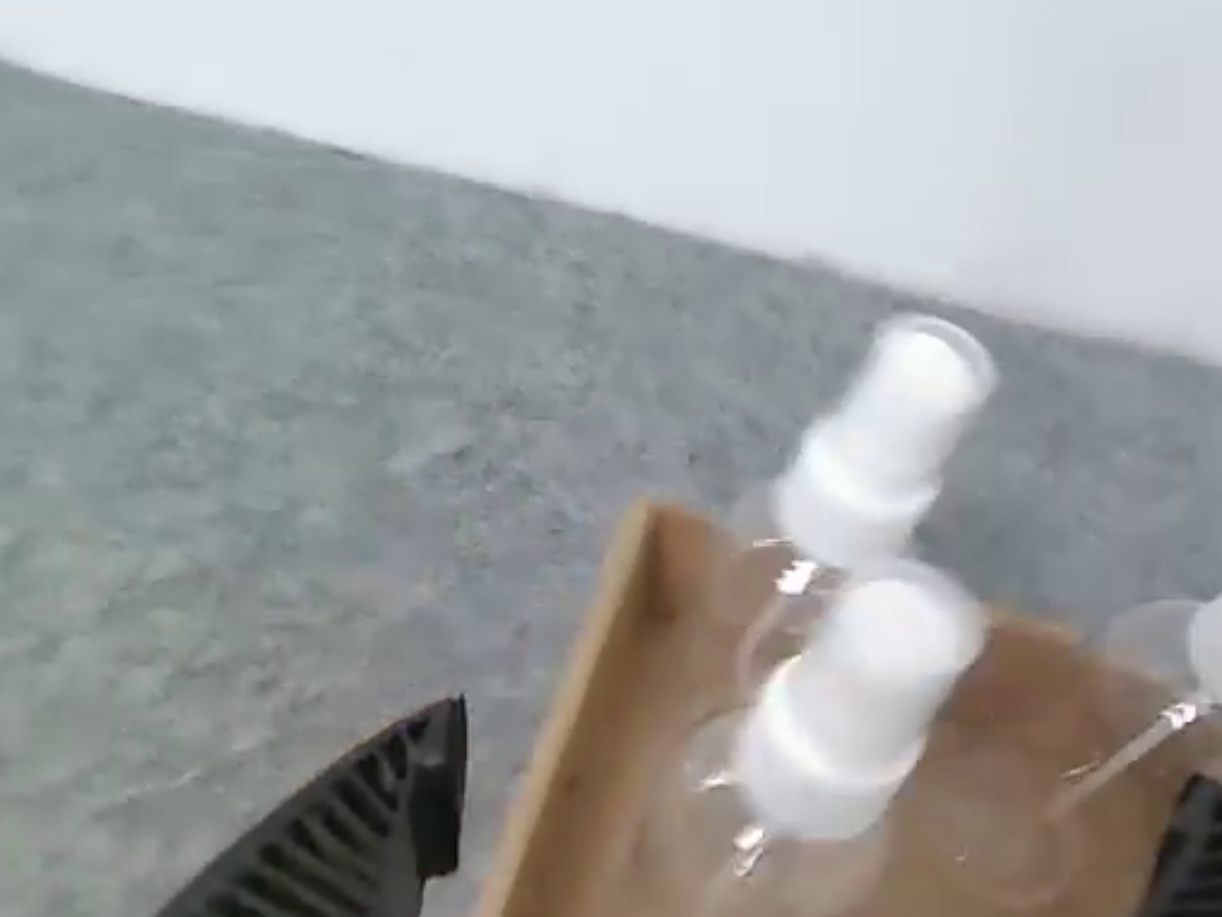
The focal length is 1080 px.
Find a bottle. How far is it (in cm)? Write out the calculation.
Location: (845, 506)
Opposite edges: (792, 462), (901, 550)
Apparent size = √((901 − 792)² + (550 − 462)²) = 140 px
Physical size ≈ 2.6 cm
Distance from the camera = focal length × physical size ÷ apparent size = 1080 × 2.6 ÷ 140 = 20.1 cm
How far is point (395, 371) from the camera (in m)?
0.364
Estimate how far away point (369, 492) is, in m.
0.337
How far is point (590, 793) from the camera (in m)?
0.284
